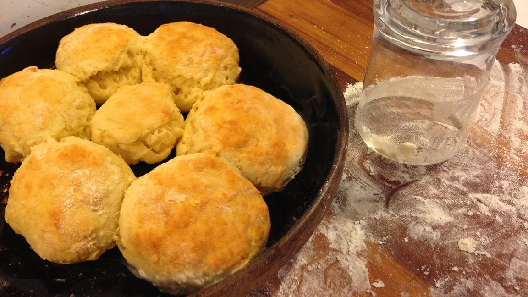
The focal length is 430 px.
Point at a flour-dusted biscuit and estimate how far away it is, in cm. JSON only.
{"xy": [191, 223], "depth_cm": 20.8}
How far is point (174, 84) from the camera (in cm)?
27.8
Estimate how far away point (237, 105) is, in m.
0.250
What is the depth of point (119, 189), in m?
0.229
